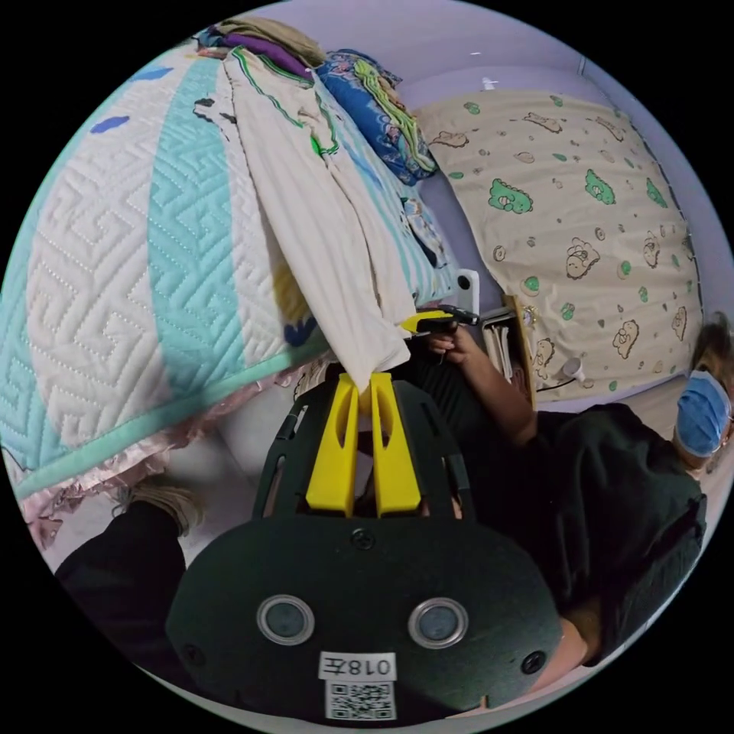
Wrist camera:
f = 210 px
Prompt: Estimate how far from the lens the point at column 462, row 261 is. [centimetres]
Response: I'd say 101.6 cm.

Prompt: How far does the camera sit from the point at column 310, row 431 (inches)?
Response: Roughly 3.3 in.

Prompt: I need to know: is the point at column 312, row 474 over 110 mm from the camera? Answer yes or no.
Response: No.

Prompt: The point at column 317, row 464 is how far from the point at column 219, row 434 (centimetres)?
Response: Looks like 62.2 cm.

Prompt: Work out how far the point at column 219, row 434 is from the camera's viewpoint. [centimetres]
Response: Approximately 51.3 cm.

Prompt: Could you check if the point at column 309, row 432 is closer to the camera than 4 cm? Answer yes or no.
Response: No.

